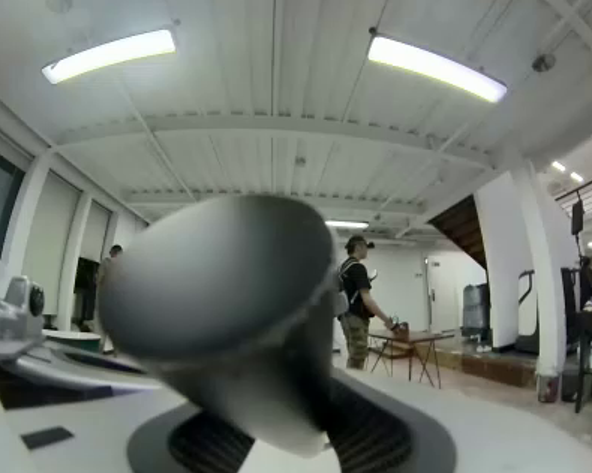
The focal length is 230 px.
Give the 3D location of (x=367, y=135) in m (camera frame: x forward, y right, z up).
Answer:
(2.321, 0.780, 1.111)

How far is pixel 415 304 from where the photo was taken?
182.02 inches

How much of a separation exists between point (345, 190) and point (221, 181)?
2.093 metres

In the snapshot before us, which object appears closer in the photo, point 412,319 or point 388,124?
point 388,124

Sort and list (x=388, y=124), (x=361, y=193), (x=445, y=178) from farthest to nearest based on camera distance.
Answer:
(x=361, y=193), (x=445, y=178), (x=388, y=124)

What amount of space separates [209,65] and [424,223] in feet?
14.969

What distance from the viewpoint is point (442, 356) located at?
10.034 ft

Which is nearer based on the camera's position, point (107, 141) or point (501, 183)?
point (107, 141)

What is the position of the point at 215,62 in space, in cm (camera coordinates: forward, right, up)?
(165.4, -69.3, 152.6)

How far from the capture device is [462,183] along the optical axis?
311.6 centimetres

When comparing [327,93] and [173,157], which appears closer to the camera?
[327,93]

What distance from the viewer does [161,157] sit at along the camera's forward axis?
9.430 ft

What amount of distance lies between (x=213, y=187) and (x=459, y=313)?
19.360 ft

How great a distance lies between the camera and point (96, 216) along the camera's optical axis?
10.896ft

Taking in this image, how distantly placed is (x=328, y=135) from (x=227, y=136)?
122.5 centimetres

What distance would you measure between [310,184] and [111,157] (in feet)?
10.199

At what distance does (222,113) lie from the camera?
2234mm

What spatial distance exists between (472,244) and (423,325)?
2087mm

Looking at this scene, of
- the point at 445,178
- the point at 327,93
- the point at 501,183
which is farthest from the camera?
the point at 445,178

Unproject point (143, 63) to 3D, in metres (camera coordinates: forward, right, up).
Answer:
(1.531, -1.350, 1.573)

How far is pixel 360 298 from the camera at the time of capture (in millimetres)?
2003

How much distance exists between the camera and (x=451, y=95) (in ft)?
5.954

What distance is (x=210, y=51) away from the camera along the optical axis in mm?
1548
